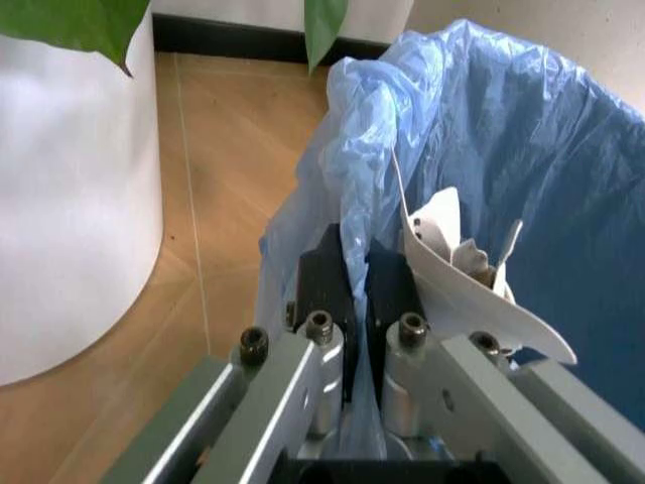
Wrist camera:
Input: Determine whether the crinkly light-blue bag seen at column 523, row 152 is located at a distance greater than 30 cm from the camera. Write 1 for yes and 0 for no.
Output: 0
Input: Depth reading at pixel column 118, row 332? Reply in plain English.
Output: I'd estimate 43.3 cm.
Input: Are the camera and pixel column 325, row 355 less than 4 cm apart? Write 1 for yes and 0 for no.
Output: 0
Input: How much further from the camera does pixel column 173, row 22 appear to be than pixel column 604, row 263? Reply in plain English.
Output: The gap is 49.6 cm.
Input: I want to know how far pixel column 349, row 227 is from the camera. Reply in plain English.
Output: Roughly 10.6 cm.
Input: Depth of pixel column 364, row 288 from the viewer? Reply in plain English.
Output: It's roughly 10.7 cm from the lens.
Input: In this picture, how far from the camera is pixel column 94, row 119? Reply in plain English.
Output: I'd say 26.9 cm.
Input: Work out how far pixel column 118, row 332 is from the crinkly light-blue bag seen at column 523, row 152. Reply in plain English.
Output: ~47.4 cm
